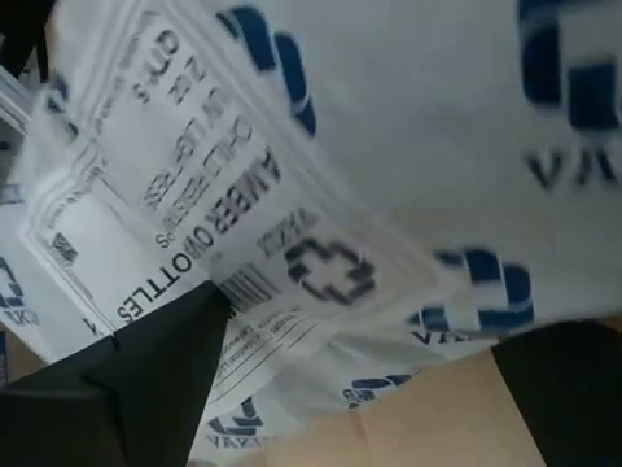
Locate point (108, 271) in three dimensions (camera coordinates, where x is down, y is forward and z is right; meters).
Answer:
(0.010, 0.106, -0.050)

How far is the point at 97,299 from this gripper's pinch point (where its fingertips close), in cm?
7.0

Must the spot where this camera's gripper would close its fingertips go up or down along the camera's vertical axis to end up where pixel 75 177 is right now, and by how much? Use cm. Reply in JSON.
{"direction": "up", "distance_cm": 3.2}

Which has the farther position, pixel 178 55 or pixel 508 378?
pixel 508 378

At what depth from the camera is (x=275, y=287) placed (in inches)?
3.48

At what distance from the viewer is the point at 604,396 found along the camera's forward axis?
0.07 m

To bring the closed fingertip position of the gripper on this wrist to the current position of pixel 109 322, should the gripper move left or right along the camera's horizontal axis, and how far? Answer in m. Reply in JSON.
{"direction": "left", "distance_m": 0.068}

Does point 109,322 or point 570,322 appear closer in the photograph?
point 570,322

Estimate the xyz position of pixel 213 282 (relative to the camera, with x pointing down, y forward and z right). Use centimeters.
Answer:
(1.1, 9.5, -2.2)

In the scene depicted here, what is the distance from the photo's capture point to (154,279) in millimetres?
101

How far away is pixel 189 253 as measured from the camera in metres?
0.09

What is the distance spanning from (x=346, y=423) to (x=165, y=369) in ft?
0.21

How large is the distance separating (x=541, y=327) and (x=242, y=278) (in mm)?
61

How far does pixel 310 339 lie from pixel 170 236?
0.04 meters

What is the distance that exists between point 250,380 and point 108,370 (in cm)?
4.6

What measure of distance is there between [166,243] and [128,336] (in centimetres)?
2.6

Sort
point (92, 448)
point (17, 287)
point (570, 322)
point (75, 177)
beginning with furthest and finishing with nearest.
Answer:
point (17, 287)
point (75, 177)
point (570, 322)
point (92, 448)

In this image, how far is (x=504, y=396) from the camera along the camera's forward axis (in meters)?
0.09

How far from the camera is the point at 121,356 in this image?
66 mm

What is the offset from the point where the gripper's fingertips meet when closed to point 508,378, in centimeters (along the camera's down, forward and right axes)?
(1.4, -1.6, 3.0)

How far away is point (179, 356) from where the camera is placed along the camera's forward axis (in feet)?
0.25

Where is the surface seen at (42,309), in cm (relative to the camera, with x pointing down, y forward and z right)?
(2.2, 12.3, -7.7)

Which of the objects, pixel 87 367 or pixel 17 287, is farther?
pixel 17 287

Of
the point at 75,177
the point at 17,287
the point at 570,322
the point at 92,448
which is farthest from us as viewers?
the point at 17,287

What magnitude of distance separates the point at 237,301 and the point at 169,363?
24 millimetres

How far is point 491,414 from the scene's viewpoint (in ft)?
0.30

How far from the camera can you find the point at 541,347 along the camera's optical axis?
0.08 m
